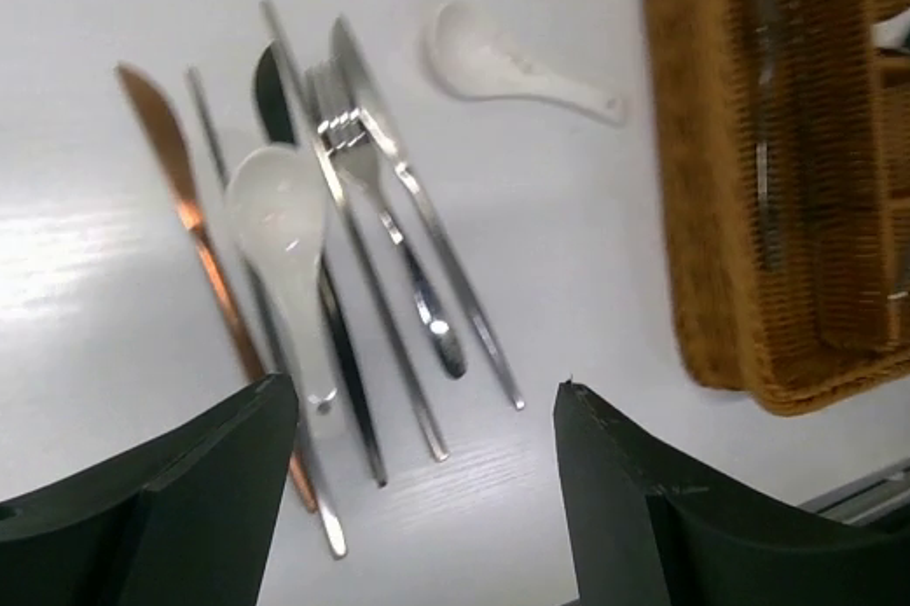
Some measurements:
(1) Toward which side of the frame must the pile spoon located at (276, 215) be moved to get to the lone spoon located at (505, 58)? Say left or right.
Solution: right
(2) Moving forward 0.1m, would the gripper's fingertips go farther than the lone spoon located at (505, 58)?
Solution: no
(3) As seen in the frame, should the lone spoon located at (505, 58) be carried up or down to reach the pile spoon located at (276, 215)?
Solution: down
